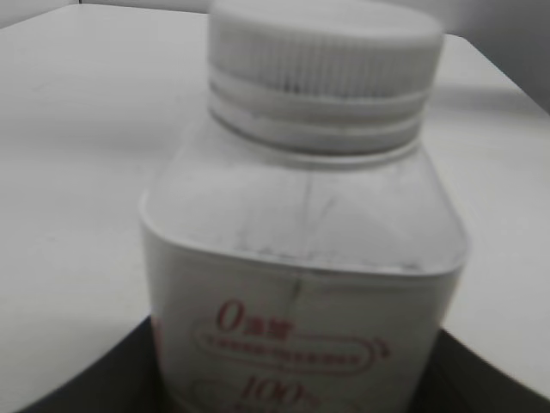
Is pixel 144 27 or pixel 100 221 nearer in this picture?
pixel 100 221

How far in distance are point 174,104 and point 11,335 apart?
0.233 metres

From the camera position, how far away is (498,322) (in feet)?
0.600

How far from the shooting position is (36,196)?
237 mm

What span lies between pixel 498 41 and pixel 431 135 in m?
0.380

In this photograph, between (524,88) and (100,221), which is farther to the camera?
(524,88)

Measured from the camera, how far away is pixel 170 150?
291 millimetres

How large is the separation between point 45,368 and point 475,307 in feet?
0.575

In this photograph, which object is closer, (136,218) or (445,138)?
(136,218)

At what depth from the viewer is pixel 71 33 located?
0.511 metres

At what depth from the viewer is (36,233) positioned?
0.694 ft

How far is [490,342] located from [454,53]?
0.452 m

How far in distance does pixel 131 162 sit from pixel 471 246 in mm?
208

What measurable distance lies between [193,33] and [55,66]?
185mm

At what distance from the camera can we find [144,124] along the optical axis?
0.321 meters

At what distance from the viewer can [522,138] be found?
341mm

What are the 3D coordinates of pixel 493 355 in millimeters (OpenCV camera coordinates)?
(87, 65, 169)

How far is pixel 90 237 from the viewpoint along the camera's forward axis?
21.3 cm

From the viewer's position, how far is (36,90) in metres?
0.361

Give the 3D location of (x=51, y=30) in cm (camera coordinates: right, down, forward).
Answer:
(-26.8, -19.4, 51.3)

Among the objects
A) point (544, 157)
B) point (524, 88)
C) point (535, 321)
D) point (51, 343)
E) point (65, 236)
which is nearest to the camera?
point (51, 343)

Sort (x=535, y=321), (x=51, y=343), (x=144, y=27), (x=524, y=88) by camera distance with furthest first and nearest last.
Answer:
1. (x=524, y=88)
2. (x=144, y=27)
3. (x=535, y=321)
4. (x=51, y=343)

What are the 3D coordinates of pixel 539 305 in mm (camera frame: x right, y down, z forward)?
(120, 51, 193)
